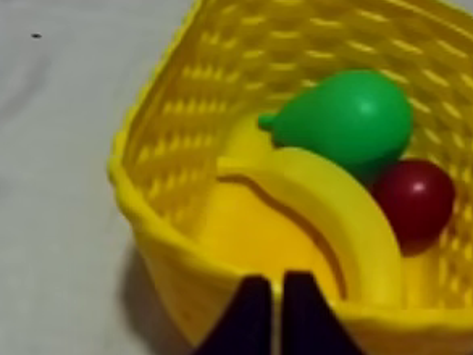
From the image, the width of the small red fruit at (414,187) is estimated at 39 mm.
